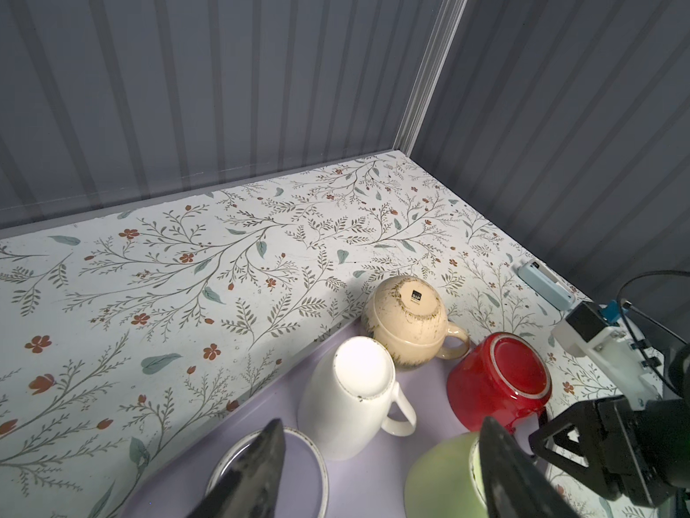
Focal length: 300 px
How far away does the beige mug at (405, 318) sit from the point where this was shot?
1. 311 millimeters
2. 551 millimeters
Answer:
1
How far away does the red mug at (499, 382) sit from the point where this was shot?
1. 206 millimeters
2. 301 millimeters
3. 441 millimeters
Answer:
2
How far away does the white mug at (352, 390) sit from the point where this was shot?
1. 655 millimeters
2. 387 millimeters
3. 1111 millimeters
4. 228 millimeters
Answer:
4
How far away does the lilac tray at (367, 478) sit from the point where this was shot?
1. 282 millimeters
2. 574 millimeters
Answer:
1
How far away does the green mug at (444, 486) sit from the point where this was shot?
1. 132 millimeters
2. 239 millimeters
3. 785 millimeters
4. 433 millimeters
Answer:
2
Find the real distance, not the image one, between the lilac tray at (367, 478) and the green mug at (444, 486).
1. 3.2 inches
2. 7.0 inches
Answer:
1
